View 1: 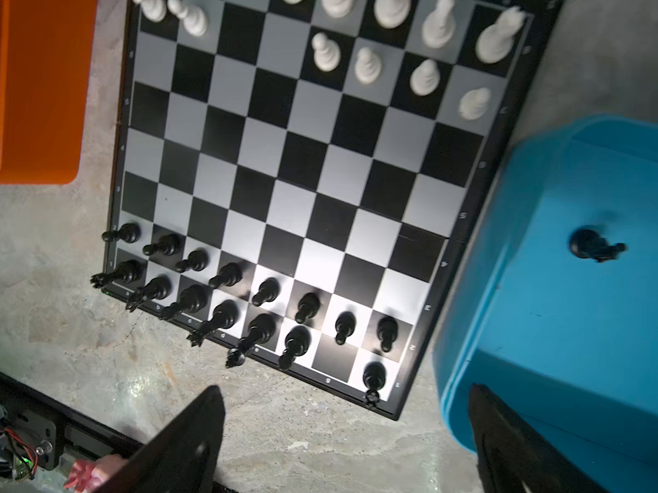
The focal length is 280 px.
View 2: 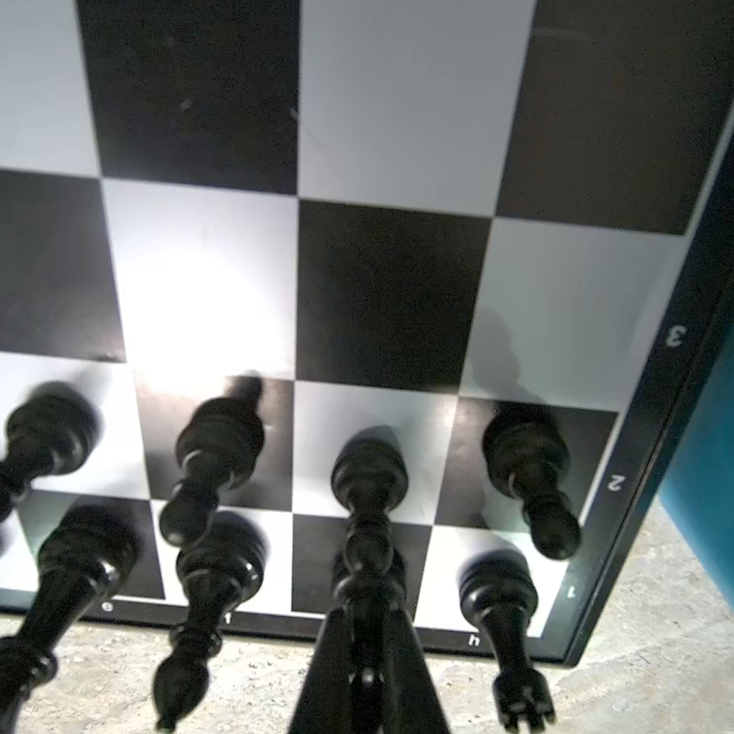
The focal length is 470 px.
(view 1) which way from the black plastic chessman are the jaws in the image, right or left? left
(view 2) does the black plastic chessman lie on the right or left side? left
